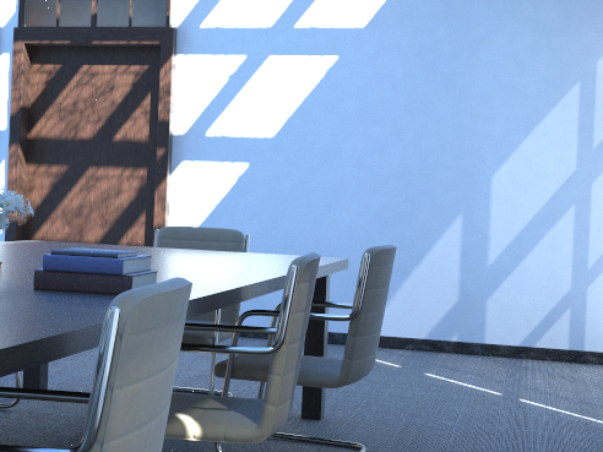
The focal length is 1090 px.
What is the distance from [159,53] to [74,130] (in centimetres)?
97

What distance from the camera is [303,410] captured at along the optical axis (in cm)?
550

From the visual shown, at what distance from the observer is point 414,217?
8284 mm

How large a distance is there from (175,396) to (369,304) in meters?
1.02

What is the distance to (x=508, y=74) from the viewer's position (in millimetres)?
8133

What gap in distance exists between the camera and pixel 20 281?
3308mm

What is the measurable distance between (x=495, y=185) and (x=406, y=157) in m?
0.70

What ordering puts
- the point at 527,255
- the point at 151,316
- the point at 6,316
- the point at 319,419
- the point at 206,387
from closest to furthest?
1. the point at 151,316
2. the point at 6,316
3. the point at 319,419
4. the point at 206,387
5. the point at 527,255

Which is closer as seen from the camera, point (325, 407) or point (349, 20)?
point (325, 407)

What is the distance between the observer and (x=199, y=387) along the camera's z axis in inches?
245

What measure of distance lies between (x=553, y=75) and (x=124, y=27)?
3.36 meters

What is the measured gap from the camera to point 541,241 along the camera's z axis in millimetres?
8100

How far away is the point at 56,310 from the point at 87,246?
3067mm

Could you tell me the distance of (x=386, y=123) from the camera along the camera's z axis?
8.32 m

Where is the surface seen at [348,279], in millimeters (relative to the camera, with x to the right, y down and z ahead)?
(359, 413, 8396)

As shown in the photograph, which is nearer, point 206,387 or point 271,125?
point 206,387

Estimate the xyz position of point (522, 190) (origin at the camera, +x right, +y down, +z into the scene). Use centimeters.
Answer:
(163, -26, 812)

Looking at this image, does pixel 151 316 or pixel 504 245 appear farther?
pixel 504 245

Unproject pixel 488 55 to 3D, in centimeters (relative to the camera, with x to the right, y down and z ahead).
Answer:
(139, -127, 815)

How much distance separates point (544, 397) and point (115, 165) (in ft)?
13.3

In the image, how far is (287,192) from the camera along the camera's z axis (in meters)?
8.49

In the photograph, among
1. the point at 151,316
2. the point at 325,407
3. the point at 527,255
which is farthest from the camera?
the point at 527,255

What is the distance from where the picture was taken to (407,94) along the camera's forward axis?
8.28m
